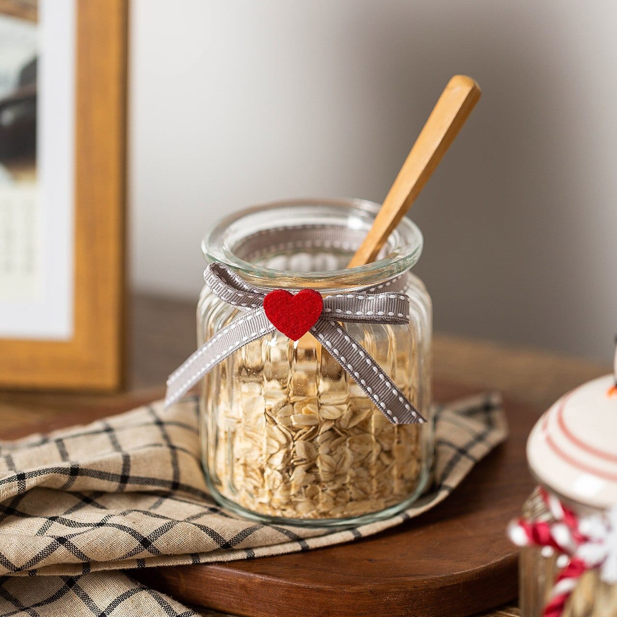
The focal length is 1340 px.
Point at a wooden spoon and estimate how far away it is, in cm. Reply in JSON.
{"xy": [421, 162], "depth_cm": 48.6}
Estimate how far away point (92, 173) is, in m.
0.643
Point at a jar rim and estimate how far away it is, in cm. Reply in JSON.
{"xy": [304, 215], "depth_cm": 54.2}
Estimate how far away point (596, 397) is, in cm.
40.2
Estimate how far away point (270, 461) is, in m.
0.484
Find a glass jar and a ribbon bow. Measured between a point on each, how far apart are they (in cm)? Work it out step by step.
Glass jar: pixel (301, 387), depth ~ 47.9 cm
Ribbon bow: pixel (313, 322), depth ~ 46.3 cm
Offset in the image plane ~ 2.4 cm
Depth offset = 47.9 - 46.3 = 1.6 cm
Total distance = sqrt(offset in the image plane**2 + depth offset**2) = sqrt(2.4**2 + 1.6**2) = 2.9 cm
